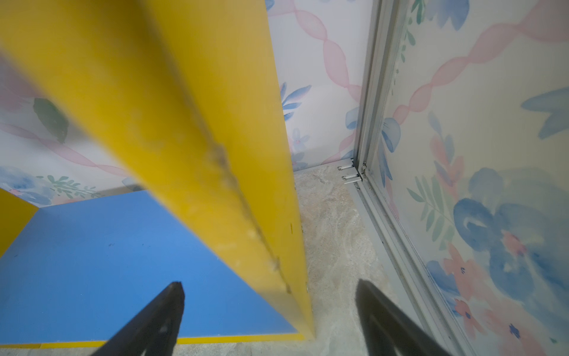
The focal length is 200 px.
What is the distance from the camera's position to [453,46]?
217 mm

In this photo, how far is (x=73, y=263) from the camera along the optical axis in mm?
291

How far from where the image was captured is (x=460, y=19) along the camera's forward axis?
0.20 meters

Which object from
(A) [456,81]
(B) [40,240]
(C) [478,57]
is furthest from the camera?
(B) [40,240]

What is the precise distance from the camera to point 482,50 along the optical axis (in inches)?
7.48

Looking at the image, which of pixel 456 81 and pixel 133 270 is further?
pixel 133 270

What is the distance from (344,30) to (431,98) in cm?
15.8

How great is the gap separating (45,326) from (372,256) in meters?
0.47

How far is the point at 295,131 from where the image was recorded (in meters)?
0.43

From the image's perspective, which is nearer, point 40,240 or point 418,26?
point 418,26

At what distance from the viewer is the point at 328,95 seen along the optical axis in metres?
0.38

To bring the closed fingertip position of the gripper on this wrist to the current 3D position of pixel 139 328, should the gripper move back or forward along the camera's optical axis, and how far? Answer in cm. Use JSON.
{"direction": "back", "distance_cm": 2.8}

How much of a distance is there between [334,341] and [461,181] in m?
0.26

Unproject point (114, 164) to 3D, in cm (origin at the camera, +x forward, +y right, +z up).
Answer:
(44.3, -34.4, 2.9)

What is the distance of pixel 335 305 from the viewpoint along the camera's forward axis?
0.31m

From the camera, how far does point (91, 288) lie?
26.0cm

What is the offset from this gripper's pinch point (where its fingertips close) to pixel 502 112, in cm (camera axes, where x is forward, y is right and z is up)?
(9.0, 21.7, 10.7)

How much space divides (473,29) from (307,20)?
0.19 meters

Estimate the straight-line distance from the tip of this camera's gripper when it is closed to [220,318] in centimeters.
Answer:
15.4

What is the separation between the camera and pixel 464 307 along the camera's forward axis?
284 mm

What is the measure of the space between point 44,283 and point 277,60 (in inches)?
18.43

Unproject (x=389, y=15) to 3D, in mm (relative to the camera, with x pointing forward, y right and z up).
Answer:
(280, 169, 214)

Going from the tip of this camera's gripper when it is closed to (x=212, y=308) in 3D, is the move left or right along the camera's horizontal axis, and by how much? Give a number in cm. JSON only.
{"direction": "left", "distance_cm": 6.1}

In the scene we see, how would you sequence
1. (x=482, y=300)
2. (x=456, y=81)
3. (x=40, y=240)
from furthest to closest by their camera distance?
1. (x=40, y=240)
2. (x=482, y=300)
3. (x=456, y=81)

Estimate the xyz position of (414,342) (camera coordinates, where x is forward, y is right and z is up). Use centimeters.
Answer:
(5.8, 4.2, -4.5)

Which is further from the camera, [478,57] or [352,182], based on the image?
[352,182]

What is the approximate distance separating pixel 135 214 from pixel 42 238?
0.580 feet
